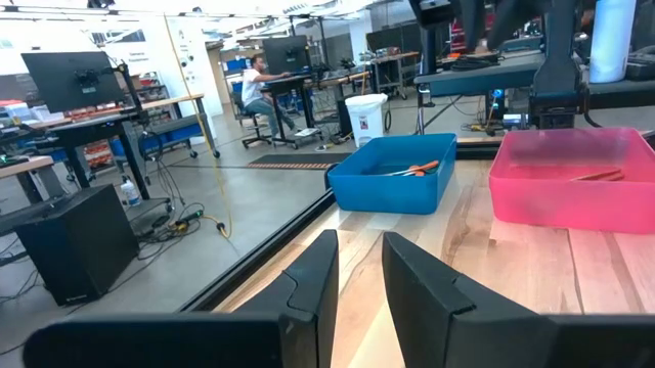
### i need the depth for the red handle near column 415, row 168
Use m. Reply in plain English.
Relative to the camera, the red handle near column 415, row 168 sits at a depth of 0.7 m.

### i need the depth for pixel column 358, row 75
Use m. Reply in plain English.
Relative to the camera, pixel column 358, row 75 sits at a depth of 5.2 m.

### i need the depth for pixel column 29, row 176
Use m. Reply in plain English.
Relative to the camera, pixel column 29, row 176 sits at a depth of 2.5 m.

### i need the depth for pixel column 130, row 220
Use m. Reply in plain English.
Relative to the camera, pixel column 130, row 220 sits at a depth of 2.8 m.

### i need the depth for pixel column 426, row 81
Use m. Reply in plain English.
Relative to the camera, pixel column 426, row 81 sits at a depth of 1.1 m.

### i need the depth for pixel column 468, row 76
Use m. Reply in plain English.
Relative to the camera, pixel column 468, row 76 sits at a depth of 1.1 m.

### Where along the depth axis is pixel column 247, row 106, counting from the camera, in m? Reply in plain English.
The camera is separated from pixel column 247, row 106 by 5.0 m.

